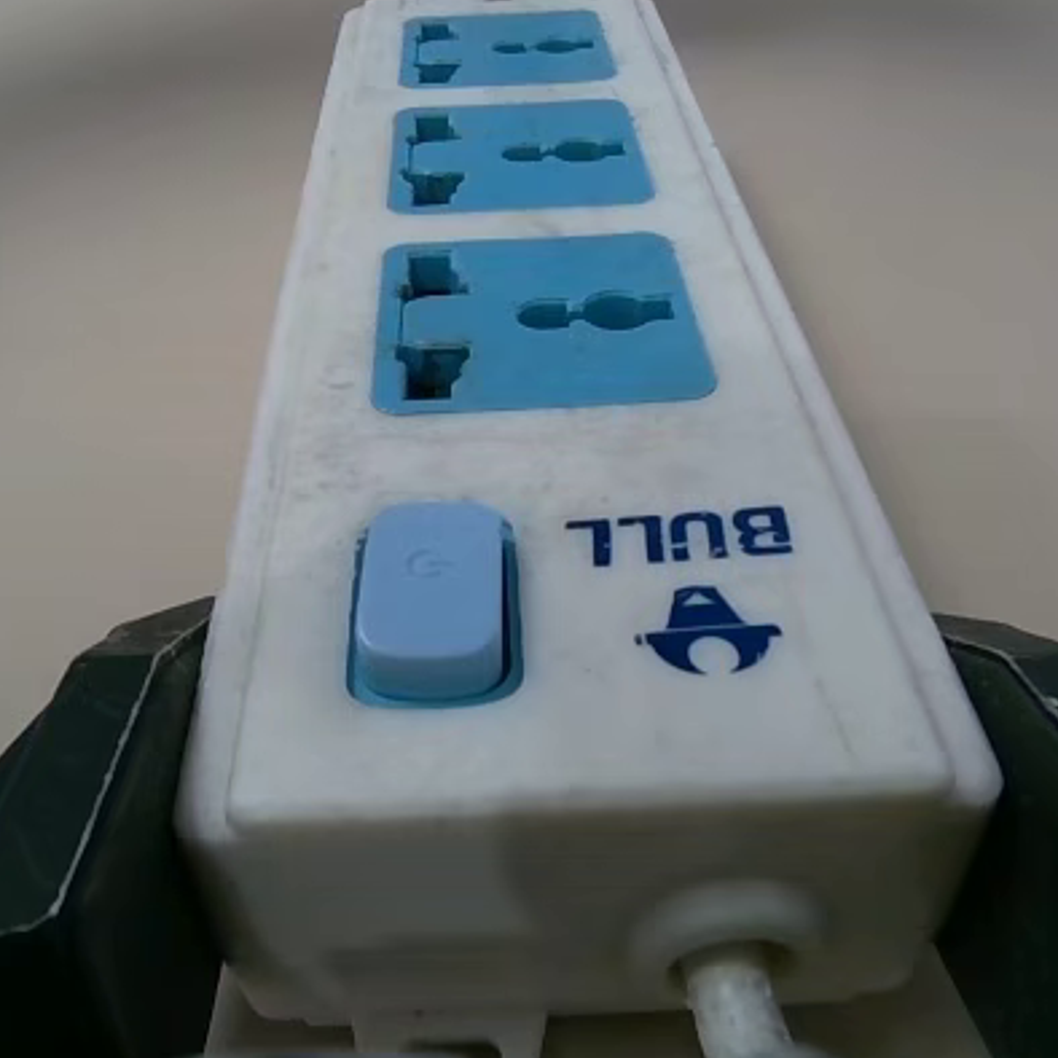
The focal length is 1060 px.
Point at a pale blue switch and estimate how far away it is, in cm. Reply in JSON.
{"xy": [433, 575], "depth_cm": 7.8}
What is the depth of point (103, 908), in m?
0.06
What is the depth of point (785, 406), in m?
0.10
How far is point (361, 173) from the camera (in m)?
0.14
